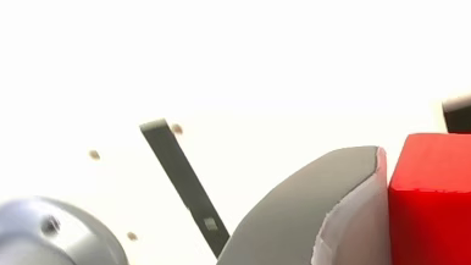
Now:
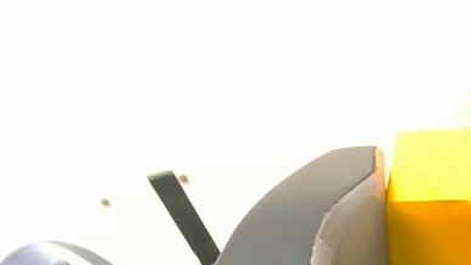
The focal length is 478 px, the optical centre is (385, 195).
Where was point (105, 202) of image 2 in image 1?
[93, 154]
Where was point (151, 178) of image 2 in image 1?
[144, 129]
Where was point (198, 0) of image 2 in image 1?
out of view
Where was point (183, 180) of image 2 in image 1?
[177, 130]
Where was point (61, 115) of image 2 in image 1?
[50, 62]
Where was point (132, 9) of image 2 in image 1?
out of view
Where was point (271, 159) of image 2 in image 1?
[268, 108]
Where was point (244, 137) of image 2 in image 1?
[241, 85]
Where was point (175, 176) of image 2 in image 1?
[168, 126]
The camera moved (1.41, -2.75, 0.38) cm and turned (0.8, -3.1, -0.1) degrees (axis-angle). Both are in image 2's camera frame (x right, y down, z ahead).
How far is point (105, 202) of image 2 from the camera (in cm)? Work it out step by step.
Same point in image 1: (93, 154)
Lens distortion: small
Without the rotation = (93, 154) rotated by (-0.8, 3.1, 0.1) degrees = (128, 161)
Disparity in y = 161 - 202 = -41 px
Pixels from centre = 161 - 195 = -34 px
Depth = (focal length * move down - pixels from centre * move ahead) / disparity = (478 * (-2.75) - (-34) * 0.38) / (-41) = (-1314.5 - (-12.92)) / (-41) = -1301.58 / (-41) = 31.7 cm
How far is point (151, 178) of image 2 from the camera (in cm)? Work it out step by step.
Same point in image 1: (144, 129)
Lens distortion: small
Without the rotation = (144, 129) rotated by (-0.8, 3.1, 0.1) degrees = (176, 137)
Disparity in y = 137 - 178 = -41 px
Pixels from centre = 137 - 195 = -58 px
Depth = (focal length * move down - pixels from centre * move ahead) / disparity = (478 * (-2.75) - (-58) * 0.38) / (-41) = (-1314.5 - (-22.04)) / (-41) = -1292.46 / (-41) = 31.5 cm
